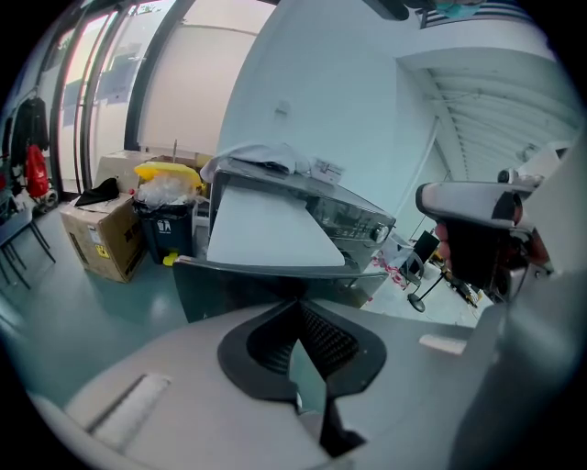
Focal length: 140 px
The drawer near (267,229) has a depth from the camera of 16.6 centimeters.
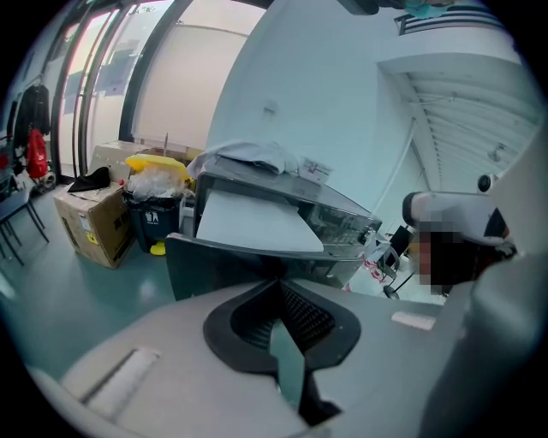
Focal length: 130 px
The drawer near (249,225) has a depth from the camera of 15.4 centimeters.
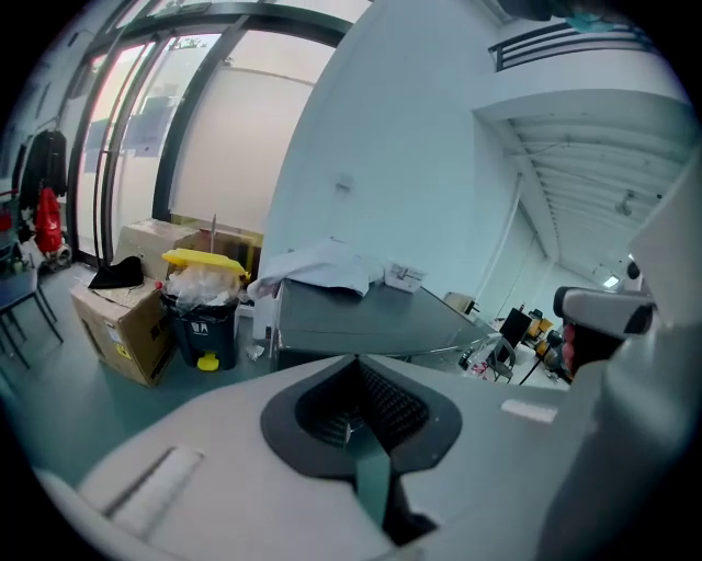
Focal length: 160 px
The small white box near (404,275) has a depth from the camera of 53.8 centimeters.
